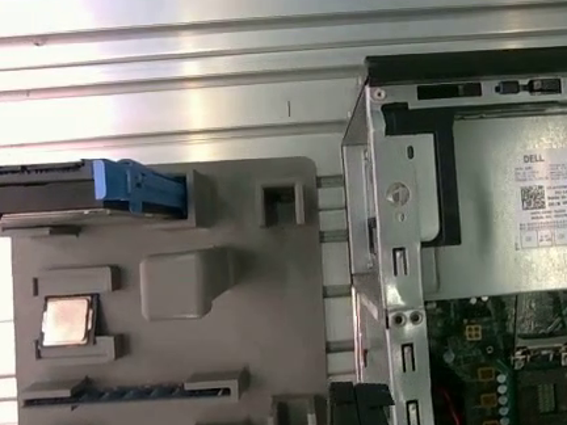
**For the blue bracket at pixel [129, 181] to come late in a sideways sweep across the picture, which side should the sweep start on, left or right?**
right

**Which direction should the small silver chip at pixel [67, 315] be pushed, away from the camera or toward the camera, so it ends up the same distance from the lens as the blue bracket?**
toward the camera

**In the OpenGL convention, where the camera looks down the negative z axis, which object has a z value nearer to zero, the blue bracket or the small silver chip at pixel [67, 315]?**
the blue bracket

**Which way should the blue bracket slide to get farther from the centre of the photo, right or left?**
left

